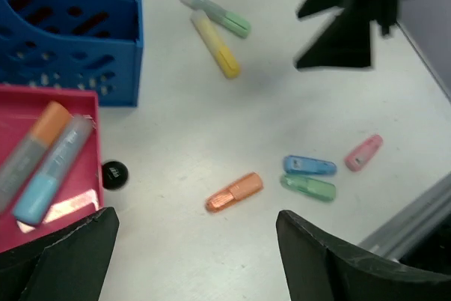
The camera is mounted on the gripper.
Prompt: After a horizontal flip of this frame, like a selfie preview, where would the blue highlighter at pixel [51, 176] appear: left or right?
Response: right

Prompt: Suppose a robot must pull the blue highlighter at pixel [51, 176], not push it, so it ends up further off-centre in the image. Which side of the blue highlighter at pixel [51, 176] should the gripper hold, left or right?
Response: left

